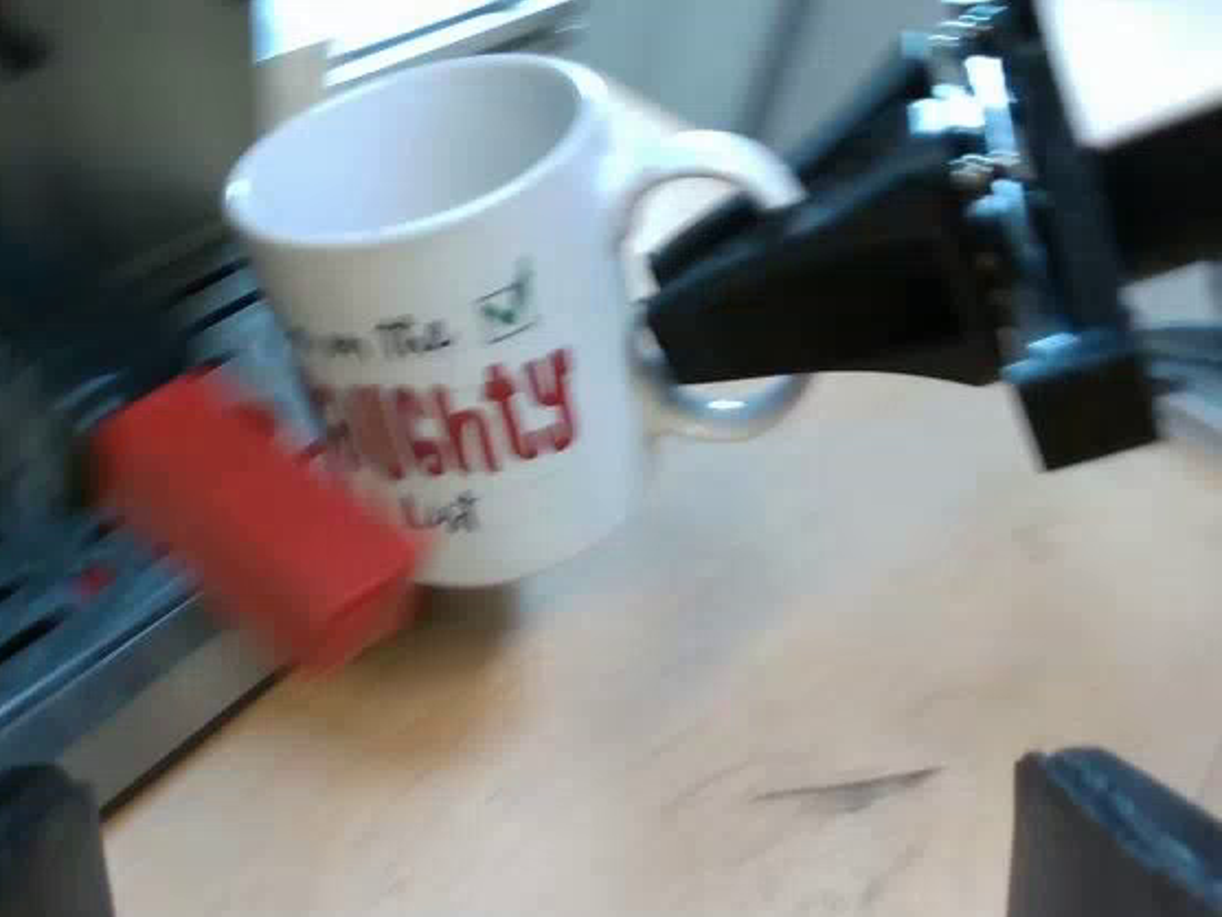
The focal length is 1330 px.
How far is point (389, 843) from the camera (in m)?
0.373
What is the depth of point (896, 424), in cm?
56.0
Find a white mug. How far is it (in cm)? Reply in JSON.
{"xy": [439, 336], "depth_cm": 26.8}
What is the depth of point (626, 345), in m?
0.298
